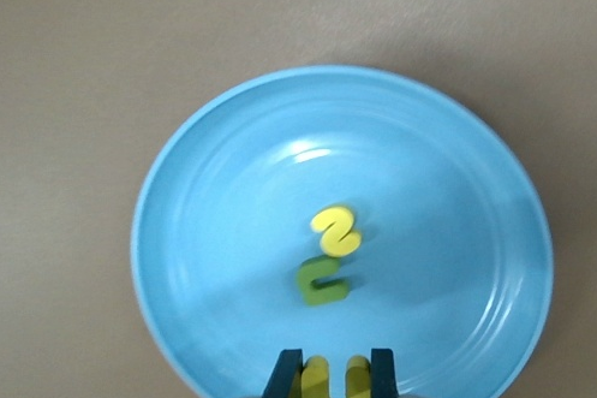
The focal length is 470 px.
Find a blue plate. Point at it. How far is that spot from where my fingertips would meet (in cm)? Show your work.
Where the fingertips would meet: pixel (334, 376), depth ≈ 16.4 cm
Blue plate: pixel (449, 269), depth ≈ 22.6 cm
Ahead = object depth − fingertip depth = 22.6 − 16.4 = 6.2 cm
Right of the fingertips ≈ 5.2 cm
Down from the fingertips ≈ -2.8 cm
Distance = √(ahead² + right² + down²) = √(6.2² + 5.2² + (-2.8)²) = 8.6 cm
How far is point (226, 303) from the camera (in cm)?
24.0
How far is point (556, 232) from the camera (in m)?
0.226
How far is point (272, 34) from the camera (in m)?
0.210
